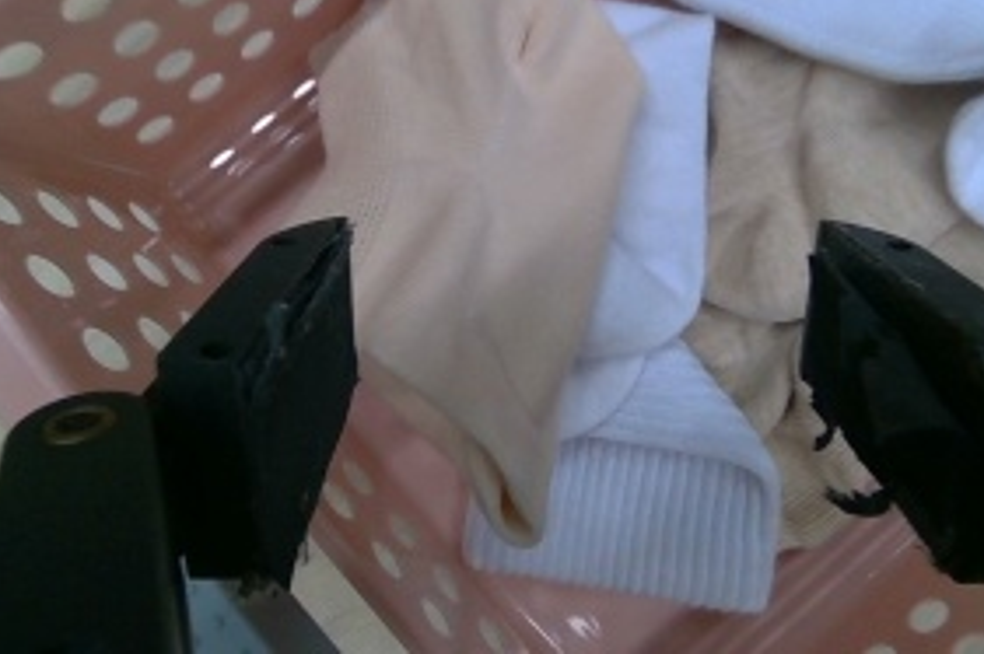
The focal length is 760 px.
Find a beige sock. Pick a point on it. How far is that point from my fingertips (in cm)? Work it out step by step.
Where the fingertips would meet: at (582, 285), depth ~ 11.4 cm
Beige sock: at (477, 103), depth ~ 15.5 cm
Ahead = object depth - fingertip depth = 15.5 - 11.4 = 4.1 cm
Right of the fingertips ~ -1.8 cm
Down from the fingertips ~ -3.4 cm
Distance = sqrt(ahead**2 + right**2 + down**2) = sqrt(4.1**2 + (-1.8)**2 + (-3.4)**2) = 5.6 cm
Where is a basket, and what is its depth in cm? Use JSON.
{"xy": [78, 127], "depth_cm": 15.1}
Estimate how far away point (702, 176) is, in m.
0.17
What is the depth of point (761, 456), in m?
0.16
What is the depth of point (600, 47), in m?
0.17
